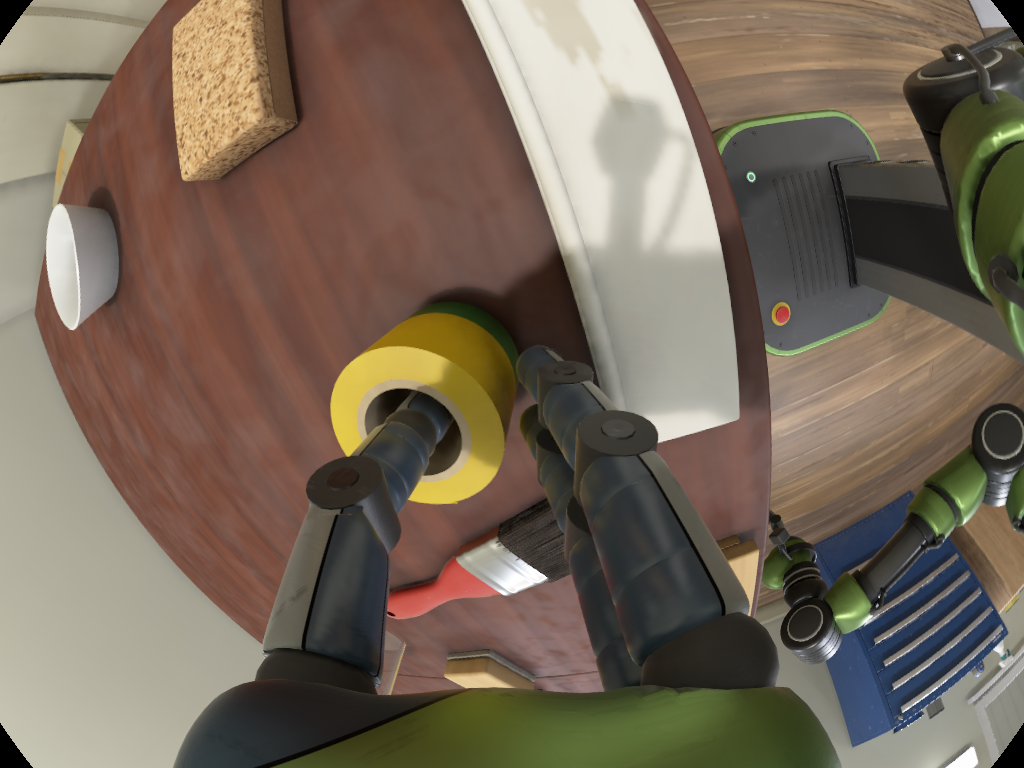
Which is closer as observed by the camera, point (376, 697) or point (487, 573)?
point (376, 697)

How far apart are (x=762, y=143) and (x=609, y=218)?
2.122 ft

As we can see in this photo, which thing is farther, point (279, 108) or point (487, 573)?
point (487, 573)

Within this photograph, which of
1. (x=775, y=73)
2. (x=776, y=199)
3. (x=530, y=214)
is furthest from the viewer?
(x=775, y=73)

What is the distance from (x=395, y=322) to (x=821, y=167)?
0.80 metres

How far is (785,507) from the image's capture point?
1.10 m

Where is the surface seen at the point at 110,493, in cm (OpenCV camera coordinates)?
(-66.1, 18.0, 32.8)

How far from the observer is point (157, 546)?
0.38 meters

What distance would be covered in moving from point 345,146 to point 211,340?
149 millimetres

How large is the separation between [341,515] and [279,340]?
5.86 inches

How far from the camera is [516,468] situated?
0.19m

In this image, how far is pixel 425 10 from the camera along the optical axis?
98mm

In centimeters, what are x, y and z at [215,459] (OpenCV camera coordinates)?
(-24.0, 6.1, 22.8)

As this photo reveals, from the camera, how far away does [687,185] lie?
0.352 feet

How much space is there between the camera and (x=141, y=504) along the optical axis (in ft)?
1.03

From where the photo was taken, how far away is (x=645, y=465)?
64mm

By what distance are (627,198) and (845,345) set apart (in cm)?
122.1

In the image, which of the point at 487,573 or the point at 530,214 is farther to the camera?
the point at 487,573

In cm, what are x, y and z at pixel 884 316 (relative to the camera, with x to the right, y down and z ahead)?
(120.6, -21.9, 74.8)

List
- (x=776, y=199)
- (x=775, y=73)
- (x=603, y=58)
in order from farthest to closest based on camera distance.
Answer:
1. (x=775, y=73)
2. (x=776, y=199)
3. (x=603, y=58)

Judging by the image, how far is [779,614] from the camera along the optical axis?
131.7 centimetres

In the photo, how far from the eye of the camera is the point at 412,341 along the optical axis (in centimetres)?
10.9

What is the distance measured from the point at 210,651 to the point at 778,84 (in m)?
1.76
